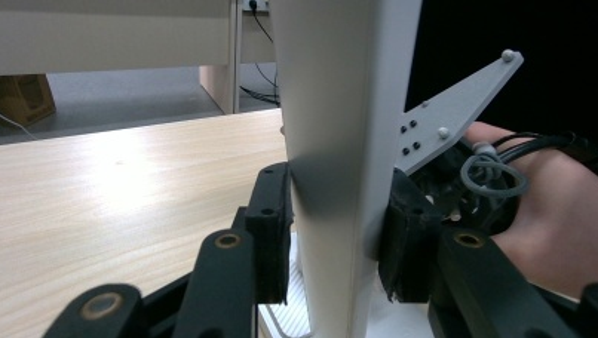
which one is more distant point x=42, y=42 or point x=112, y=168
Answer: Point x=42, y=42.
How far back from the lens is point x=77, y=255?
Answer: 28.5 centimeters.
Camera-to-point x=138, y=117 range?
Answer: 176.7 centimeters.
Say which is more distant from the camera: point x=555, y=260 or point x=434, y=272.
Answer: Point x=555, y=260.
